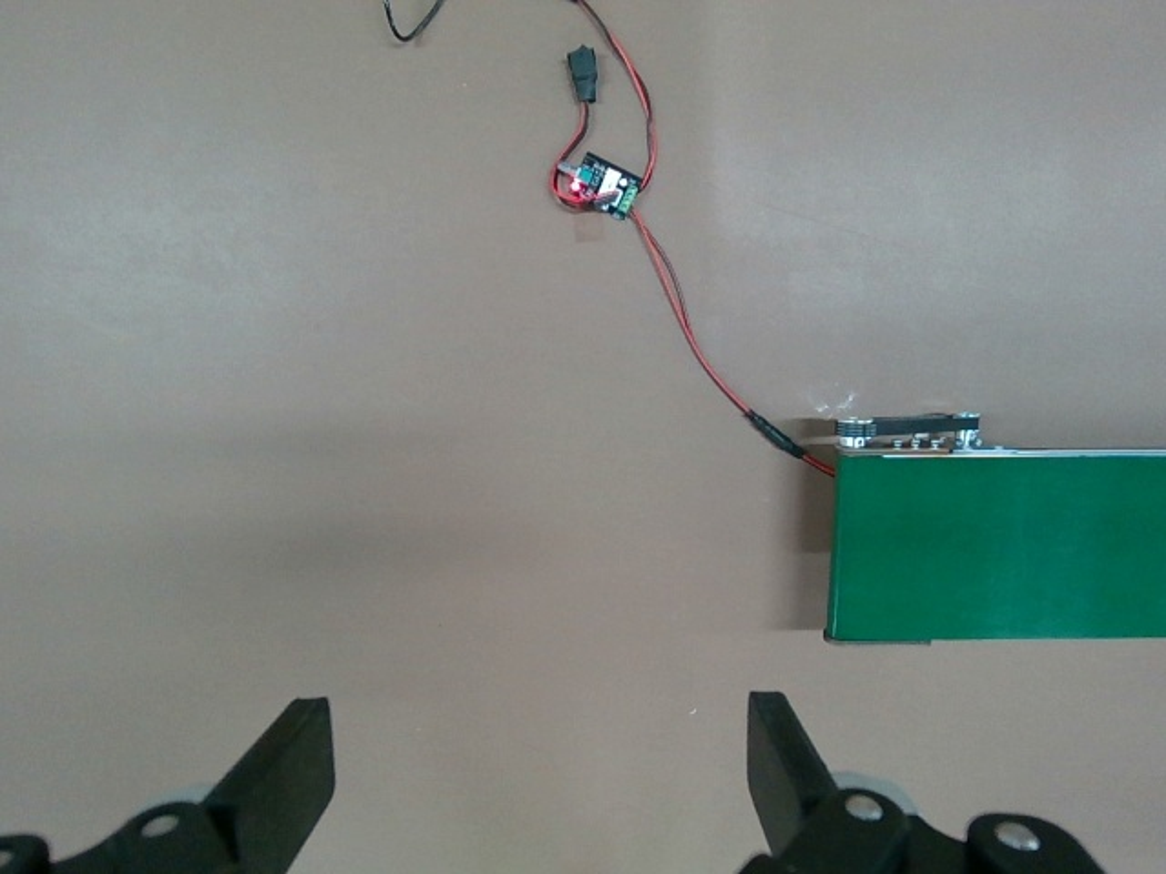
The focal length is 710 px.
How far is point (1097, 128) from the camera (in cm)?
55.1
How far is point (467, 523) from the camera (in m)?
0.609
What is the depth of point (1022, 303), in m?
0.575
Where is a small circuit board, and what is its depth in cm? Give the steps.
Position in the image: (605, 182)
Edges: (565, 168), (633, 200)
Size in pixels = sqrt((633 - 565)^2 + (200 - 168)^2) = 75 px
Physical size: about 5.9 cm
Depth = focal length * physical size / size in pixels = 710 * 5.9 / 75 = 55.9 cm
